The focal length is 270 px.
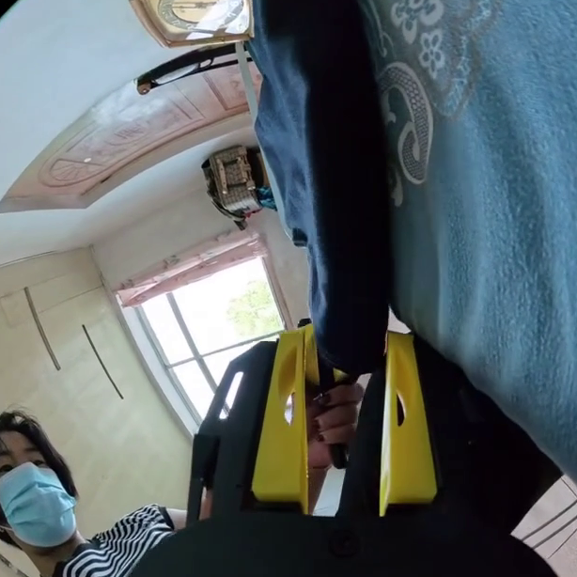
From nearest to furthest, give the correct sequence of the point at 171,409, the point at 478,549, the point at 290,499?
the point at 478,549 → the point at 290,499 → the point at 171,409

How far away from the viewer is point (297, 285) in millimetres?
3148

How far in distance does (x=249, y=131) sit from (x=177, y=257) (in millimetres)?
1753

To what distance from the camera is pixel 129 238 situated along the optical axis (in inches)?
121.30

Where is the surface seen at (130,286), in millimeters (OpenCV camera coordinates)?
(-2053, -107, 3221)

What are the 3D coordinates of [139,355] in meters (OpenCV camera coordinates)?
(-2.189, 0.853, 3.530)

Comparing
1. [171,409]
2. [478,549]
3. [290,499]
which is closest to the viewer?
[478,549]

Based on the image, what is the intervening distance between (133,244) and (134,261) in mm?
208

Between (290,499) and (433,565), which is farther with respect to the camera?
(290,499)

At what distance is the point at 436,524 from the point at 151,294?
3.675m

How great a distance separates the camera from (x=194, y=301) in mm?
3498

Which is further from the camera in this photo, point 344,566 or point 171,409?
point 171,409

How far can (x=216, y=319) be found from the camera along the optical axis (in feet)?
11.681

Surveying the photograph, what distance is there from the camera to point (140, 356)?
3528mm

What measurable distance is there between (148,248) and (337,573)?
3.561 m

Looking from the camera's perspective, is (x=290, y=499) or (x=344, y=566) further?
(x=290, y=499)

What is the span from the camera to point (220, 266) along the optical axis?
3.050 m

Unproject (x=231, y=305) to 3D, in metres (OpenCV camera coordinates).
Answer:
(-0.744, 0.209, 3.480)

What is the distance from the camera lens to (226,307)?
3490mm

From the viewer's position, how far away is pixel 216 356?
3746 millimetres

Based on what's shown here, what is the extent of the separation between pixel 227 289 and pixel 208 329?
26.12 inches

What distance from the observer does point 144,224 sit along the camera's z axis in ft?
9.893
